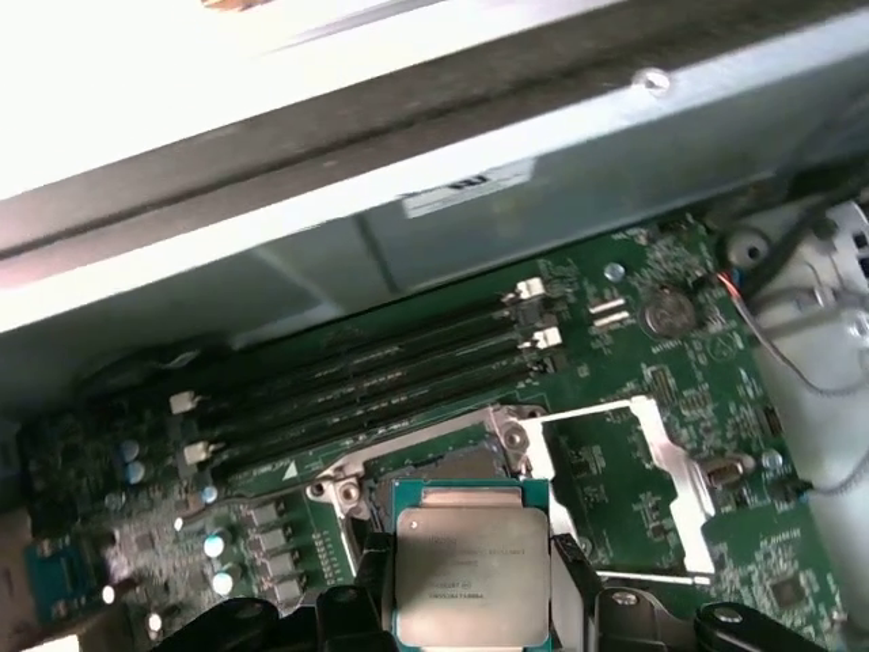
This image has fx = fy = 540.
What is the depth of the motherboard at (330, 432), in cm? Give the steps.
Actual span ≈ 31.4 cm
Endpoints: (20, 435), (779, 429)
Span in the image = √((779 - 20)² + (435 - 429)²) = 759 px
Depth = focal length · actual span / span in the image = 540 · 31.4 / 759 = 22.3 cm
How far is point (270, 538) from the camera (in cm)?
21.2
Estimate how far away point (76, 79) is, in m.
0.26
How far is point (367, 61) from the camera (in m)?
0.26
